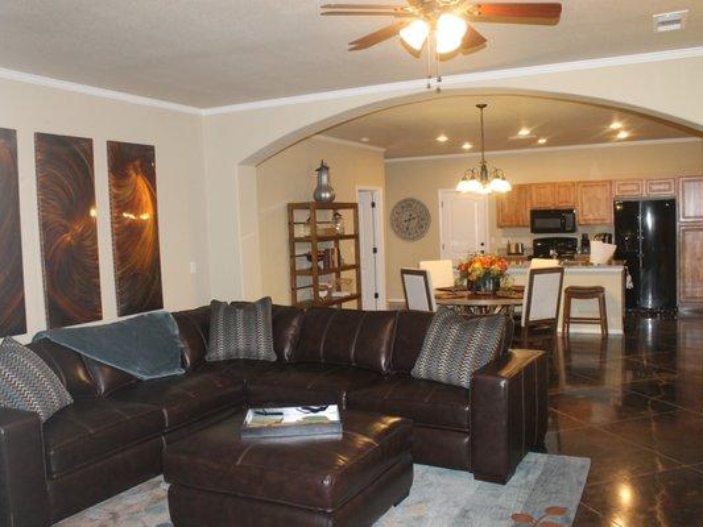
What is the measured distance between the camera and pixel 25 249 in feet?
14.9

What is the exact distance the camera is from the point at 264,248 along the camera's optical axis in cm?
688

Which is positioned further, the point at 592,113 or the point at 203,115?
the point at 592,113

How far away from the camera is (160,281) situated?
5.73 metres

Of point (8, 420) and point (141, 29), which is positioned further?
point (141, 29)

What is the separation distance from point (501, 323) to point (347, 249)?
4.58 metres

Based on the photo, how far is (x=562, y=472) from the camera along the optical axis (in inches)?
149

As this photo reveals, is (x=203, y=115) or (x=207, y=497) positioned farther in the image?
(x=203, y=115)

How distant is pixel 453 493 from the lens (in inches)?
140

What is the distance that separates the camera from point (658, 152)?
33.0 ft

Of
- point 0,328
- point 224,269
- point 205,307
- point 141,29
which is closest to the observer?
point 141,29

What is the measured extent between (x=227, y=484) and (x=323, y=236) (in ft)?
15.2

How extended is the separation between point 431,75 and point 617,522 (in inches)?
135

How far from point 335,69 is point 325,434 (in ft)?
9.14

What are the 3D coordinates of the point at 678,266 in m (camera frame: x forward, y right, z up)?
(9.69, 4.80, -0.05)

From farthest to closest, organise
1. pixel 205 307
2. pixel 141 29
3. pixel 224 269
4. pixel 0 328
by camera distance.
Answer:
pixel 224 269 > pixel 205 307 > pixel 0 328 > pixel 141 29

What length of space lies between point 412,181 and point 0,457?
9.19 metres

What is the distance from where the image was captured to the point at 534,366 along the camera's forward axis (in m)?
4.03

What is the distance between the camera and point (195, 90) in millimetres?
5351

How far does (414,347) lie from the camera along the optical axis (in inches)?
176

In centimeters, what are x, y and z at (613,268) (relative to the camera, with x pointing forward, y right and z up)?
(790, 315, -6)

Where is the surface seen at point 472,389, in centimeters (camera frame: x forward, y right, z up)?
(369, 68, -71)

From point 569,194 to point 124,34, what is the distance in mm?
8025
